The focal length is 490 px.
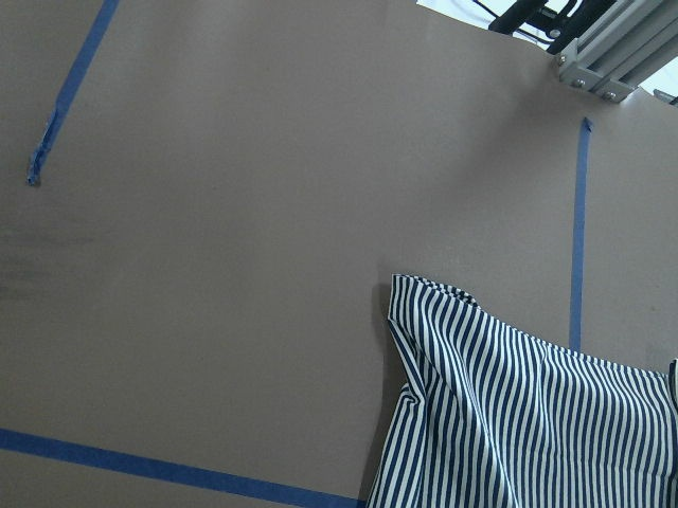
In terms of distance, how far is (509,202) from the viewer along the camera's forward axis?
39.8 centimetres

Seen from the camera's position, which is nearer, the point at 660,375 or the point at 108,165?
the point at 108,165

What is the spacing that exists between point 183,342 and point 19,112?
0.186 meters

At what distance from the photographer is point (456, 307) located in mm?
350

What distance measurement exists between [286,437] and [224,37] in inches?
11.53

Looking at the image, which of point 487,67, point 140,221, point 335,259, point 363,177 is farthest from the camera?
point 487,67

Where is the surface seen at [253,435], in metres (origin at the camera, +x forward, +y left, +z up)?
(0.301, 0.052, -0.109)

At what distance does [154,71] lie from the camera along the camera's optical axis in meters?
0.352

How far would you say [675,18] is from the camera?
0.367 metres

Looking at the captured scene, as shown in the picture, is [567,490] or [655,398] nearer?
[567,490]

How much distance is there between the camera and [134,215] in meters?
0.320

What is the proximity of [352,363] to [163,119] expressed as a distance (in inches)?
8.41

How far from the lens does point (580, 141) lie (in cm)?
43.6

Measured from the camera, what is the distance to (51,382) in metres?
0.282

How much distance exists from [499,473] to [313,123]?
0.908 ft

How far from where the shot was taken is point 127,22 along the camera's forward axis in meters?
0.358

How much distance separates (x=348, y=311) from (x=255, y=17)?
24.2cm

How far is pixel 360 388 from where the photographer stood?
327 millimetres

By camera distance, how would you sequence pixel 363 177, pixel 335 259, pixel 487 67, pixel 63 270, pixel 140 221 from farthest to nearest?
pixel 487 67 > pixel 363 177 > pixel 335 259 > pixel 140 221 > pixel 63 270

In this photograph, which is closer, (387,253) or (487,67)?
(387,253)

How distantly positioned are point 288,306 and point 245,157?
0.112 m

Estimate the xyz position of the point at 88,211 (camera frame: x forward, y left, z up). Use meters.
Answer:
(0.314, 0.160, 0.029)

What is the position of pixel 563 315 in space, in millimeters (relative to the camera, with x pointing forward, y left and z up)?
(381, -173, -46)
